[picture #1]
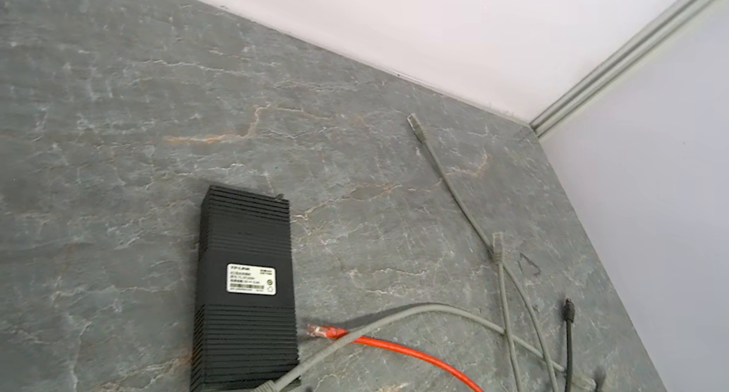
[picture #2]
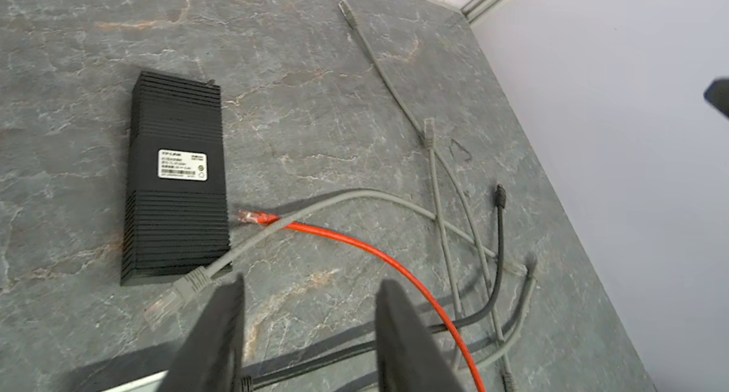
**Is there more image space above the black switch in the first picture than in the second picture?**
yes

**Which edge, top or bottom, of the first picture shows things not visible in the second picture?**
top

